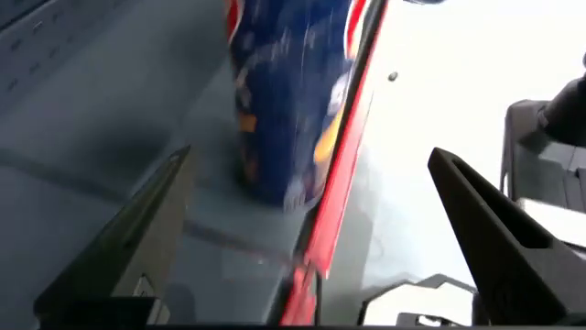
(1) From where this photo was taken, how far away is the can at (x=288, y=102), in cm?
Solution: 14.6 cm.
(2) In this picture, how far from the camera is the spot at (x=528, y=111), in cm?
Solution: 50.1 cm.
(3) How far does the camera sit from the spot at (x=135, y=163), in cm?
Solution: 25.3 cm.
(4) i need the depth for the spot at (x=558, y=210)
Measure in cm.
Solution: 40.4 cm.
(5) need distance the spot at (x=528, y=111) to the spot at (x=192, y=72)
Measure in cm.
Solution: 53.1 cm.
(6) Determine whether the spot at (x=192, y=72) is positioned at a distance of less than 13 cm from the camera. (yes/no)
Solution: No.
